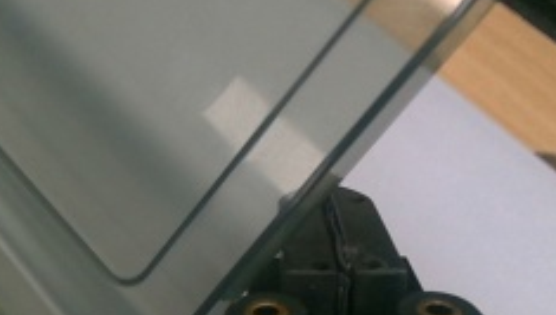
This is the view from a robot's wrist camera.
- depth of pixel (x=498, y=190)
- Approx. 6.6 inches.
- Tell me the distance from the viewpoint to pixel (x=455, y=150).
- Approx. 6.8 inches.
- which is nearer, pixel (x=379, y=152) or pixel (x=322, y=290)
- Pixel (x=322, y=290).
